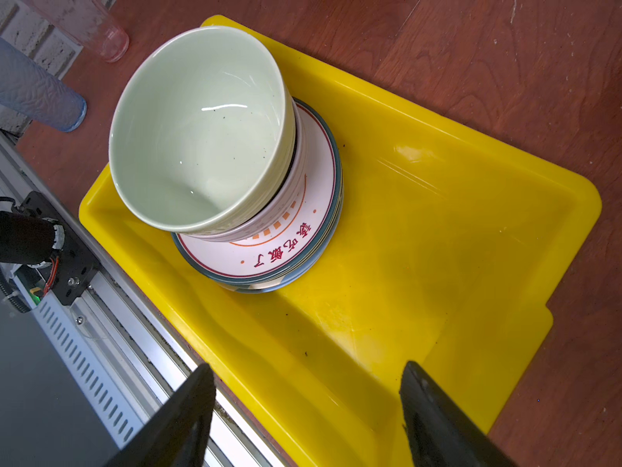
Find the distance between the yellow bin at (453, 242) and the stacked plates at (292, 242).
About 15.9 centimetres apart.
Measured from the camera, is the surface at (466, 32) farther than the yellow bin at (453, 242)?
yep
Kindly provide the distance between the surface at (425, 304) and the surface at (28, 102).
approx 59.1 centimetres
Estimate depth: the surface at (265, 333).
The surface at (265, 333) sits about 28.1 centimetres away.
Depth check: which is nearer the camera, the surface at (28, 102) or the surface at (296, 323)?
Should be the surface at (296, 323).
